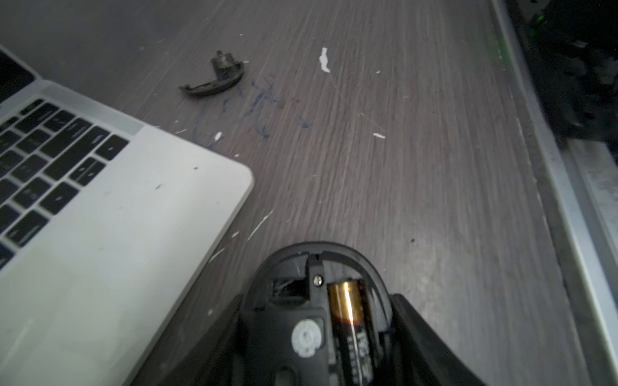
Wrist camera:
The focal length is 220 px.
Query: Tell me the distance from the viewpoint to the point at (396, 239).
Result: ~12.0 cm
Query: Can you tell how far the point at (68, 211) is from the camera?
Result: ~12.6 cm
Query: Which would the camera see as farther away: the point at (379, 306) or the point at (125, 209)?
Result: the point at (125, 209)
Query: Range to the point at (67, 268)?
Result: ~11.1 cm
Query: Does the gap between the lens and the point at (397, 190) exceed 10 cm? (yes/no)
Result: yes
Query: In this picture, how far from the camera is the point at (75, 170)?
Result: ~13.9 cm
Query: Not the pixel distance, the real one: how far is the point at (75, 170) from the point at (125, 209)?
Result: ~5.1 cm
